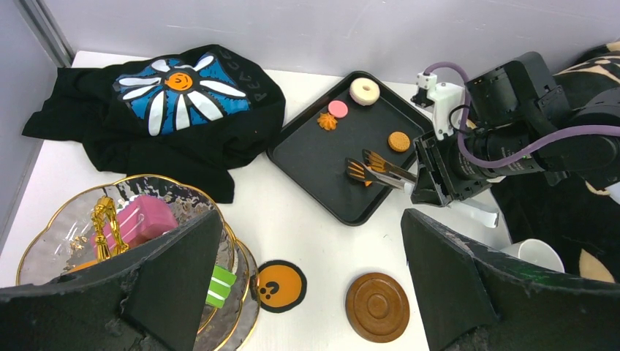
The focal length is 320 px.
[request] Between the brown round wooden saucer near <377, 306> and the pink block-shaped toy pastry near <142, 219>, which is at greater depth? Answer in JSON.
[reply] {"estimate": "brown round wooden saucer"}
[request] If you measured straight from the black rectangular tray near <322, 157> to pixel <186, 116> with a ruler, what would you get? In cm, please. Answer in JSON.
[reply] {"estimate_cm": 26.3}
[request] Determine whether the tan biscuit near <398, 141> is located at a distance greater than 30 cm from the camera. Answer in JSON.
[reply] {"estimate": true}
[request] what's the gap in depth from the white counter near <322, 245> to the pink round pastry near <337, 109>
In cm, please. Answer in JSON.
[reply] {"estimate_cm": 14.0}
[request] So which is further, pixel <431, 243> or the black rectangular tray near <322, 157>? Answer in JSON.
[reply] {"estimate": "black rectangular tray near <322, 157>"}
